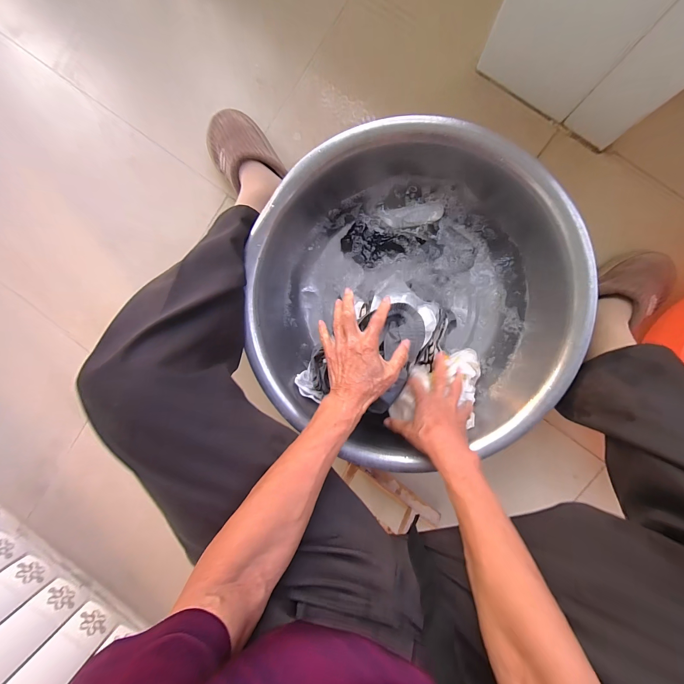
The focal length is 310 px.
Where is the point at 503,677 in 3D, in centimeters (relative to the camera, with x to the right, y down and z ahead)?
(15.5, 32.2, 29.3)

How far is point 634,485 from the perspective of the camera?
15.22 inches

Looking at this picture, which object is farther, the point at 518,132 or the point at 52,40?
the point at 52,40

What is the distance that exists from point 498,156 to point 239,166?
44.7cm

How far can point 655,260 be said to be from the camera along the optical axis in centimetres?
53.0

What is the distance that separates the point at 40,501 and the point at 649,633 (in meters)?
1.239

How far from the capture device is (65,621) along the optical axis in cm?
65.9

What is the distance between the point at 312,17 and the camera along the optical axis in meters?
0.669

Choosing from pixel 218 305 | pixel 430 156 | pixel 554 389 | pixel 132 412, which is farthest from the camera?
pixel 430 156

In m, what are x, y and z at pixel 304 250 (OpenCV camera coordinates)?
(-0.077, -0.188, 0.628)

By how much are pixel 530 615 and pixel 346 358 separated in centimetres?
34.4

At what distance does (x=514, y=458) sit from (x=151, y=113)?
1.129m

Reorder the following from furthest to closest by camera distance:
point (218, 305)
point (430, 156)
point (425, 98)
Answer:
1. point (425, 98)
2. point (430, 156)
3. point (218, 305)

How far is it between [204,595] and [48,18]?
4.183 ft

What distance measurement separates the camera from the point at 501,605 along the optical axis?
0.316 meters

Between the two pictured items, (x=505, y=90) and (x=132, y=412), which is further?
(x=505, y=90)

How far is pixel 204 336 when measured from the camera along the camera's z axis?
42.3 cm

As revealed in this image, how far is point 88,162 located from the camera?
798mm

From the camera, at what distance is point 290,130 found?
26.67 inches

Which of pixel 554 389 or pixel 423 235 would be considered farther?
pixel 423 235

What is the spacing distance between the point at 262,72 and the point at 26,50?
0.519 metres

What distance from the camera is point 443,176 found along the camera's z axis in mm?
584

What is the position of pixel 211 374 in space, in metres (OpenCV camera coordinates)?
(-0.176, 0.044, 0.413)
